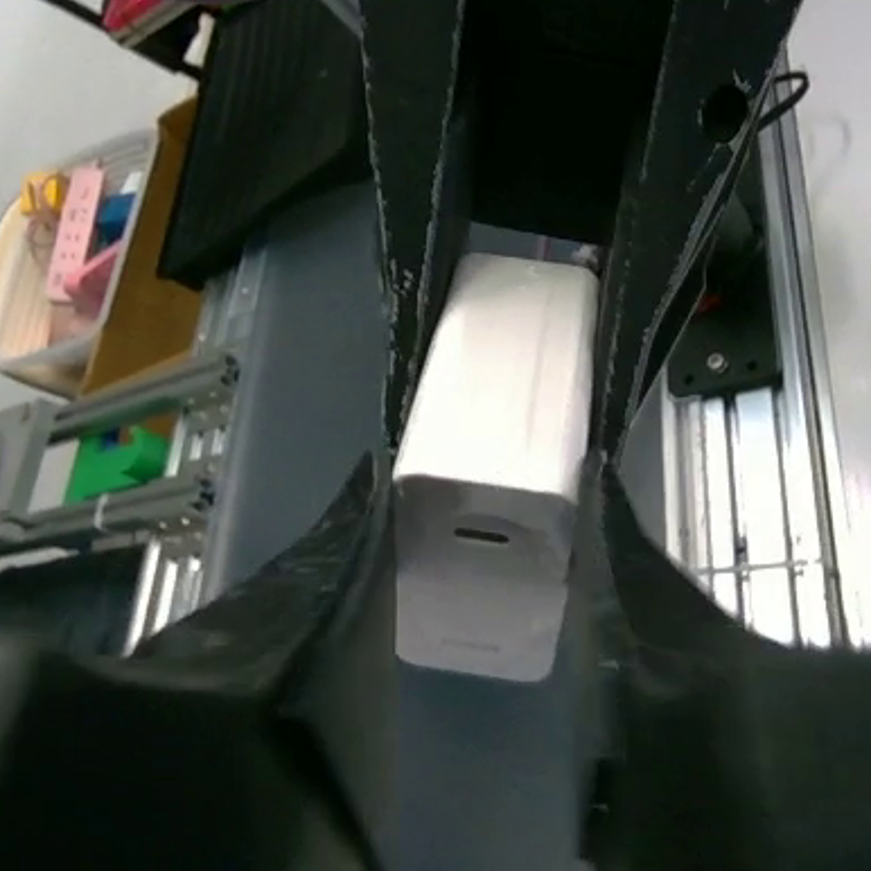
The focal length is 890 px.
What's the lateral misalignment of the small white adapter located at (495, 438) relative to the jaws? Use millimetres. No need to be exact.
right: 1
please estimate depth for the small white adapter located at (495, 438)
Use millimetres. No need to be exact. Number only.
132
